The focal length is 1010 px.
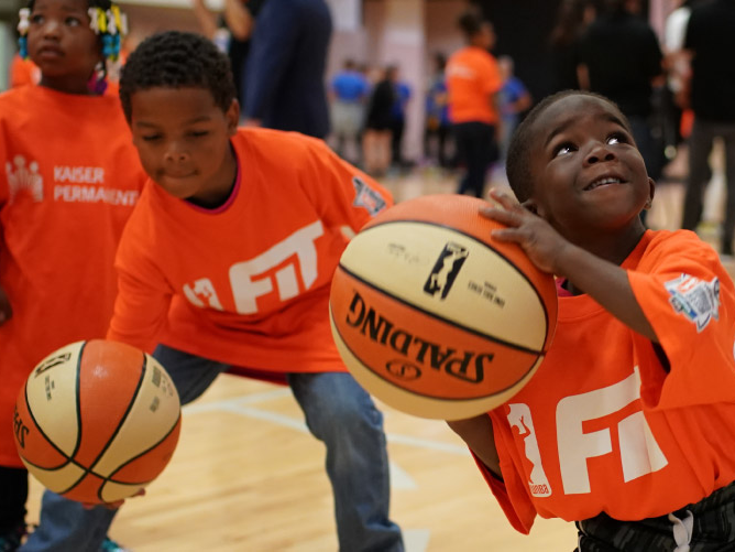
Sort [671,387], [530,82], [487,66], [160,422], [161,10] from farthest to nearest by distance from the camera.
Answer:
[530,82]
[161,10]
[487,66]
[160,422]
[671,387]

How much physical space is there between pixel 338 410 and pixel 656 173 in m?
4.65

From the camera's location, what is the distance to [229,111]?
2356 mm

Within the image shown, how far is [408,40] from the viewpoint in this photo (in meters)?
21.9

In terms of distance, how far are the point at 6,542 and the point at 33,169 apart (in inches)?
37.5

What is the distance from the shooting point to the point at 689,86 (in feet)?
23.0

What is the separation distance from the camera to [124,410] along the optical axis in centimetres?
201

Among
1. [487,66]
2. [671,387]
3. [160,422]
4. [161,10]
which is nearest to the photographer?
[671,387]

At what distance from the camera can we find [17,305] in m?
2.54

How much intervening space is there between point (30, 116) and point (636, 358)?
1714 millimetres

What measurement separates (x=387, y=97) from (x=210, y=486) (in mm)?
14928

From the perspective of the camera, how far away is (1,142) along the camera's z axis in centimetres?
252

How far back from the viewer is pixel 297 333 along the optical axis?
2408 millimetres

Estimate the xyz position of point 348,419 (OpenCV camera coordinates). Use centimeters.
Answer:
(-4, 32, 223)

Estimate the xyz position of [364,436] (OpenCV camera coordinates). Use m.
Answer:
(-0.01, 0.36, 2.24)

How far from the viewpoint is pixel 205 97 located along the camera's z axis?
223 cm

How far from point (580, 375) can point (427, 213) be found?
1.25 feet

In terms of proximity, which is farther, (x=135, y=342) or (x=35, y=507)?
(x=35, y=507)

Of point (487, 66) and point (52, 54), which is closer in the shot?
point (52, 54)

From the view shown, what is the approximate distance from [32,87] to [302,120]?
1.85 metres

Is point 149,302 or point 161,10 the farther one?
point 161,10

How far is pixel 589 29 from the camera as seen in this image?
20.2ft

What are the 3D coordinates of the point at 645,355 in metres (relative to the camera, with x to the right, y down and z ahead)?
(0.43, 0.12, 1.56)
